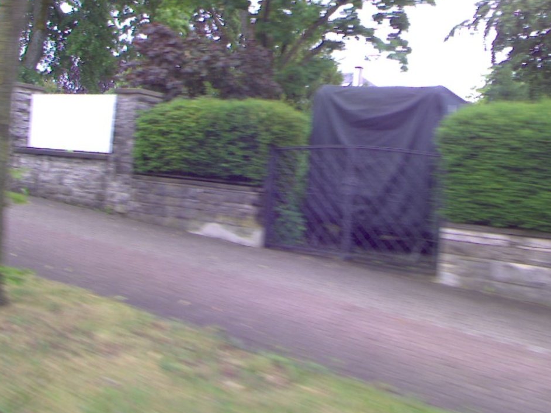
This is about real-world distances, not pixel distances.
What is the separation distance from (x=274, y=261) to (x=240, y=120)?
2.35m

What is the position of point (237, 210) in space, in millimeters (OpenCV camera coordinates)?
(-568, 46, 8960)

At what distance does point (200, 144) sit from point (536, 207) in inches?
207

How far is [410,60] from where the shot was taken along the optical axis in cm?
1353

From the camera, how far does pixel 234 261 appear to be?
24.6ft

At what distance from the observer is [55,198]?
11.5m

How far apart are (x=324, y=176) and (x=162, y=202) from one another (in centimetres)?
280

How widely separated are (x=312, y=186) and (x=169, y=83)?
3.84 meters

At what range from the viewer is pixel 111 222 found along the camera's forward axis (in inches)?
392

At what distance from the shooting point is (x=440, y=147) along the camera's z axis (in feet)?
23.1

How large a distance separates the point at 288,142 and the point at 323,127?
0.67m

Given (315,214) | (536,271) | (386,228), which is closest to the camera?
(536,271)

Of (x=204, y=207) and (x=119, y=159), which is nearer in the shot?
(x=204, y=207)

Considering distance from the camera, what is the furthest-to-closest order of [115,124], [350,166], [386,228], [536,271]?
[115,124] > [386,228] > [350,166] > [536,271]

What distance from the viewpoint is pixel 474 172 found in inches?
262

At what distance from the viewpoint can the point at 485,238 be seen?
6.68 meters

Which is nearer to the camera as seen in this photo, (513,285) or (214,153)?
(513,285)

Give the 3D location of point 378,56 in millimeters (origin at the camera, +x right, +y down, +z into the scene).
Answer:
(2487, -3486, 13595)

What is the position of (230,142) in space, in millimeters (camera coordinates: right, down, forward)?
(-684, -961, 9004)

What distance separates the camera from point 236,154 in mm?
8882

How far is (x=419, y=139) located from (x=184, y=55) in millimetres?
5795

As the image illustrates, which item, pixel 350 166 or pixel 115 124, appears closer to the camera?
pixel 350 166

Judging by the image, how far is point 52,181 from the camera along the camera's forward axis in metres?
11.6
